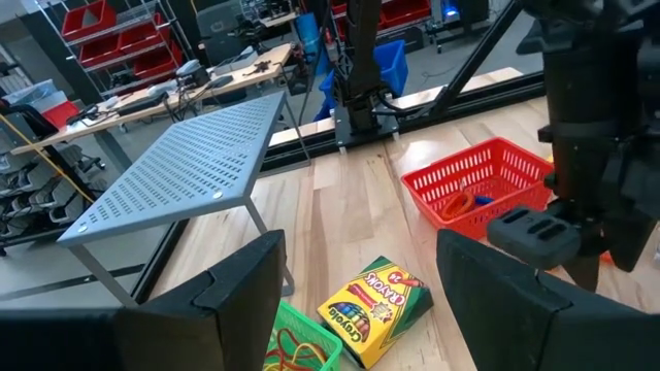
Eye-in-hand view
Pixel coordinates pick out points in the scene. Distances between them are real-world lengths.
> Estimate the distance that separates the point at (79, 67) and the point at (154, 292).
4806 millimeters
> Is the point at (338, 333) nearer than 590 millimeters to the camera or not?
yes
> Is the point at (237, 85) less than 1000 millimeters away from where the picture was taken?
no
